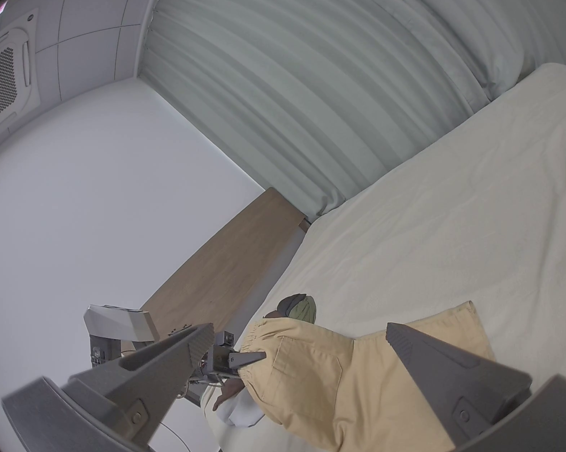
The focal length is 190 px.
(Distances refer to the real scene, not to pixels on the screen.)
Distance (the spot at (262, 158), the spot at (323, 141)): 51 cm.
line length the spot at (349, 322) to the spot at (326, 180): 109 cm.
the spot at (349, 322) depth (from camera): 42 cm.
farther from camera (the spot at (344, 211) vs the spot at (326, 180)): The spot at (326, 180).
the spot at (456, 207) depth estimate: 37 cm.
